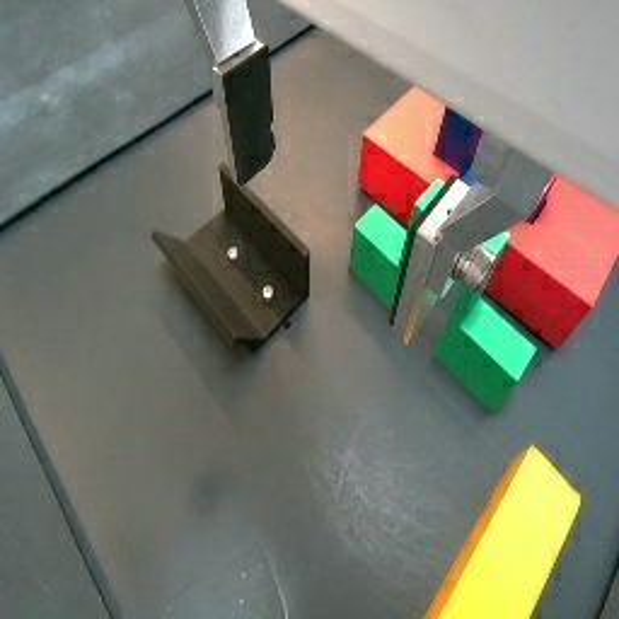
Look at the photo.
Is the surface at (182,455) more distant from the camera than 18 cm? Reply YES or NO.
YES
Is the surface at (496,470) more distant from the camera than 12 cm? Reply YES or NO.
YES
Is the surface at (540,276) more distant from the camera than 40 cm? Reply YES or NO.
NO
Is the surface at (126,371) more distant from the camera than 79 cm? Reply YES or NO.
NO
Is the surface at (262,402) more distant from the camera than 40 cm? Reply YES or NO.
NO
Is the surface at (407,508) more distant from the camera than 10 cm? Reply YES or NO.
YES
